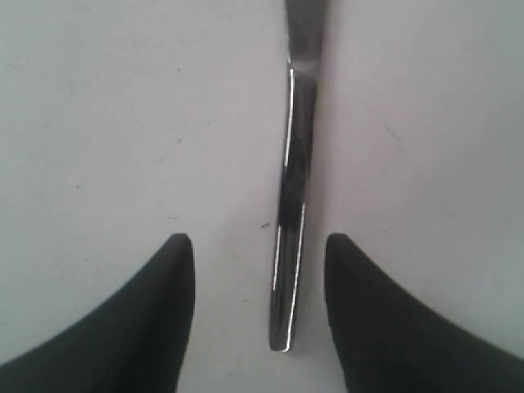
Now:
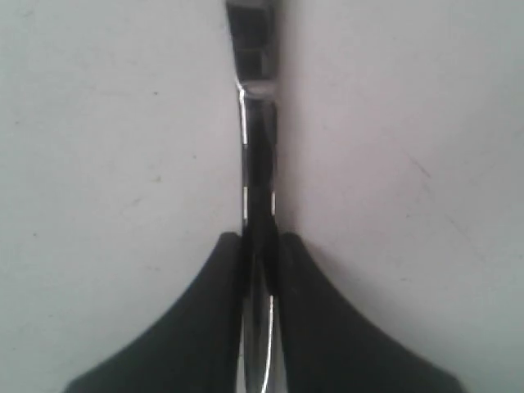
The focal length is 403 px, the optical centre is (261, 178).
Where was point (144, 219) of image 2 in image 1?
[166, 182]
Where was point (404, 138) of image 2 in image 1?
[377, 119]
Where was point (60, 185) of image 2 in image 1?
[100, 152]
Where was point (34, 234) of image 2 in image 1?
[77, 193]
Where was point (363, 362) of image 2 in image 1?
on the gripper
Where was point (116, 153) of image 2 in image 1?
[146, 126]
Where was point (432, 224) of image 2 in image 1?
[403, 192]
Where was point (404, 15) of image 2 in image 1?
[373, 21]
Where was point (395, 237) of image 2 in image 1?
[372, 203]
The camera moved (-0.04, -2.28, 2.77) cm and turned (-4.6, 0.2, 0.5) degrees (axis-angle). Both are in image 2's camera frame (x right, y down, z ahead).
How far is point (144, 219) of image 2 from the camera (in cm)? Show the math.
In image 1: (166, 182)
Lens distortion: small
Corrected for the turn = (166, 182) rotated by (4.6, -0.2, -0.5) degrees = (164, 150)
Shift in y = 150 - 219 = -69 px
Pixels from centre = 150 - 178 = -28 px
Depth = (focal length * move down - pixels from centre * move ahead) / shift = (403 * (-2.28) - (-28) * 2.77) / (-69) = (-918.84 - (-77.56)) / (-69) = -841.28 / (-69) = 12.2 cm
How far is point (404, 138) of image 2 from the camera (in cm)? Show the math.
In image 1: (377, 119)
Lens distortion: small
Corrected for the turn = (377, 119) rotated by (4.6, -0.2, -0.5) degrees = (377, 85)
Shift in y = 85 - 138 = -53 px
Pixels from centre = 85 - 178 = -93 px
Depth = (focal length * move down - pixels from centre * move ahead) / shift = (403 * (-2.28) - (-93) * 2.77) / (-53) = (-918.84 - (-257.61)) / (-53) = -661.23 / (-53) = 12.5 cm
